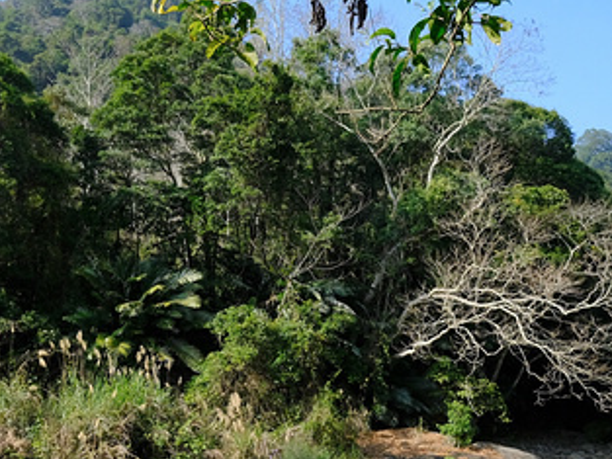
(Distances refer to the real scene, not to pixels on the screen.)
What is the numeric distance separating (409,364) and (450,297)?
2.21m

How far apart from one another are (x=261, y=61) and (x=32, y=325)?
22.5 feet

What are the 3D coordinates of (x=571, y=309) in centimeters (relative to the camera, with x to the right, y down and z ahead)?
(409, 126, 1241)

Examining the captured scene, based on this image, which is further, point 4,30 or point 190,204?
point 4,30

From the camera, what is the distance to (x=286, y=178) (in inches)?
557

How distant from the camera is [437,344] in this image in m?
14.5

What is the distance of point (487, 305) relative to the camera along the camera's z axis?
1293 centimetres

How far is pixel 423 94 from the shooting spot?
1596 cm

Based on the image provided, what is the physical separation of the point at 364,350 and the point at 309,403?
2.23 meters

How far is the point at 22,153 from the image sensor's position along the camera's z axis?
13.0 m

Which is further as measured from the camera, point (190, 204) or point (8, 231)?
point (190, 204)

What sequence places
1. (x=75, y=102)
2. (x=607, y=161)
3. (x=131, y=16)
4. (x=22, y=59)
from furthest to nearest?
(x=607, y=161), (x=131, y=16), (x=22, y=59), (x=75, y=102)

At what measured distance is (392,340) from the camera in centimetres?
1420

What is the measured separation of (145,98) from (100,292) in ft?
14.2

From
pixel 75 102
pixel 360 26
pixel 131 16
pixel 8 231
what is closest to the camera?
pixel 360 26

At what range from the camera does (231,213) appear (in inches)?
596

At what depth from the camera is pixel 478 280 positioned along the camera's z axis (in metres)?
13.4

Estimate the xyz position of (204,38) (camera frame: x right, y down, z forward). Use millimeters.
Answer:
(-403, -743, 2945)

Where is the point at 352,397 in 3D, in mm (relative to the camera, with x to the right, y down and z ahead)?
(780, 2954, 13449)

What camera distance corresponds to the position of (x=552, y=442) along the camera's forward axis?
16225mm

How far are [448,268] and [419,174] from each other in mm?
2854

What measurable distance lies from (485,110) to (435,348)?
528 centimetres

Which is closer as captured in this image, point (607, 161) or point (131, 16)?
point (131, 16)
